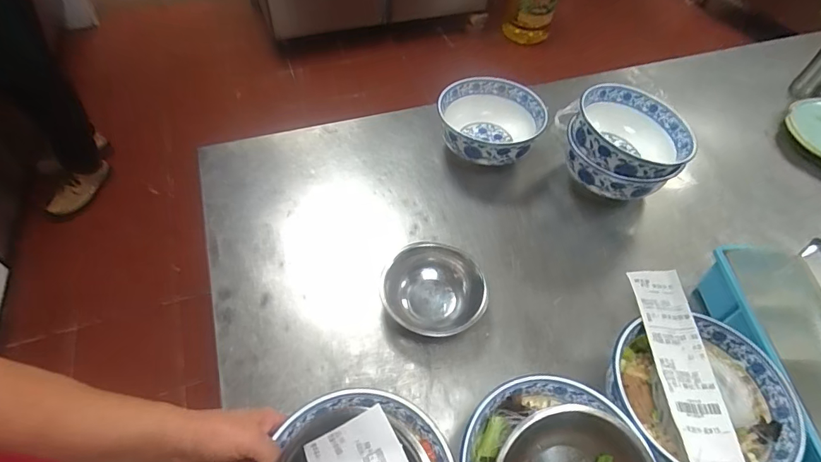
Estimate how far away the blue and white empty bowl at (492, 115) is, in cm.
73.1
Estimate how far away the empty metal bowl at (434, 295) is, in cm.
55.6
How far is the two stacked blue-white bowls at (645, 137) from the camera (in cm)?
68.3
